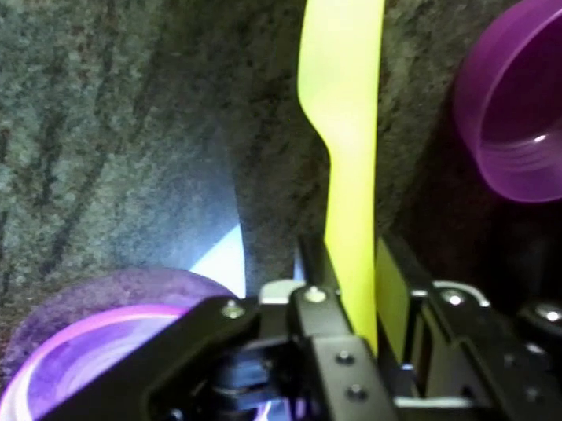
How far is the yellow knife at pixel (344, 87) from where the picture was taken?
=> approx. 0.156 m
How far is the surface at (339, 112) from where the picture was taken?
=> approx. 0.157 m
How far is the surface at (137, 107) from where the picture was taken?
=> approx. 0.290 m
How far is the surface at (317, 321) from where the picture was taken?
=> approx. 0.118 m
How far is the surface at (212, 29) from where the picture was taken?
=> approx. 0.280 m
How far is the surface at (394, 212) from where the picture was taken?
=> approx. 0.384 m
